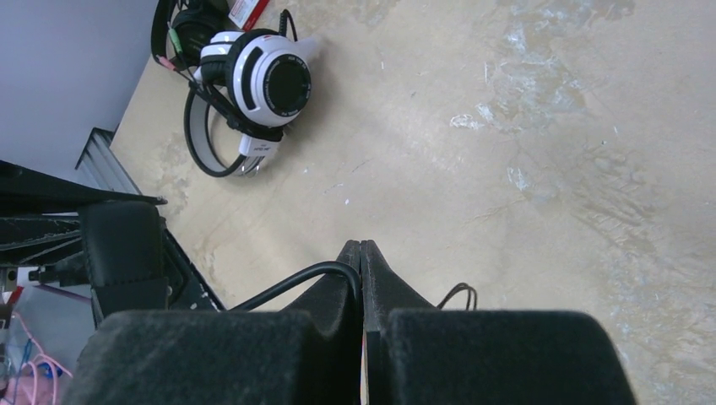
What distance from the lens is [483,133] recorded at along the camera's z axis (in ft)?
1.147

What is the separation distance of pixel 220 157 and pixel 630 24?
48.8cm

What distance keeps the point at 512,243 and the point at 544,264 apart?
1.23 inches

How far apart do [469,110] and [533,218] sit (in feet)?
0.394

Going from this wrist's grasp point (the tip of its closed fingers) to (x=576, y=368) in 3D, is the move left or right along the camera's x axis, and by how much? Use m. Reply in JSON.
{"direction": "right", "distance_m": 0.019}

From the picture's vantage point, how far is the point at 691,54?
0.912 feet

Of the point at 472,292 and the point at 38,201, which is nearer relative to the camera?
the point at 38,201

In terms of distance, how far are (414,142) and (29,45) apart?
61.2 centimetres

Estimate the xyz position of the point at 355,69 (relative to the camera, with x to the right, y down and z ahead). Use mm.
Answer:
(-12, -161, 424)

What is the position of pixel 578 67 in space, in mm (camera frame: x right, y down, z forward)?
(185, -122, 314)

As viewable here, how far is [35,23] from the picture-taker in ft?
1.771

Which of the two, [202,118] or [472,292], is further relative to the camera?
[202,118]

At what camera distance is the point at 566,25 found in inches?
12.59

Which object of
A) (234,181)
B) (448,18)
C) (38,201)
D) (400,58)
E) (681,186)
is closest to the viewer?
(38,201)

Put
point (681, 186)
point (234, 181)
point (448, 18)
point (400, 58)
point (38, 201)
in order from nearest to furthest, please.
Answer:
point (38, 201) → point (681, 186) → point (448, 18) → point (400, 58) → point (234, 181)

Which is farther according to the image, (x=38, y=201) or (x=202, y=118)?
(x=202, y=118)

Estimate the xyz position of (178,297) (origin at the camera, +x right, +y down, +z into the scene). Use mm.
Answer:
(-278, 133, 544)

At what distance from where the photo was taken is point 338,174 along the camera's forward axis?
42.7cm

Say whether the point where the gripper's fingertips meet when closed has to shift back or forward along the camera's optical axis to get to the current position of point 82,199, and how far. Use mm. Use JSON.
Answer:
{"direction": "forward", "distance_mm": 59}

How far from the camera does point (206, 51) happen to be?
0.403m

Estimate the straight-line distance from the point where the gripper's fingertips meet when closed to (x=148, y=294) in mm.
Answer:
112

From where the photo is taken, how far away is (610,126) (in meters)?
0.300

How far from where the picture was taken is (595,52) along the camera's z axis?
308mm

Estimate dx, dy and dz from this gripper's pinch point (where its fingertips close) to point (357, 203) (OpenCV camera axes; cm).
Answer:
(-0.7, -2.1, 26.2)

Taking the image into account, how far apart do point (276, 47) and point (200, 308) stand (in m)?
0.371

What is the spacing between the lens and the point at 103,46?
61.6 centimetres

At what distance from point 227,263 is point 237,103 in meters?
0.229
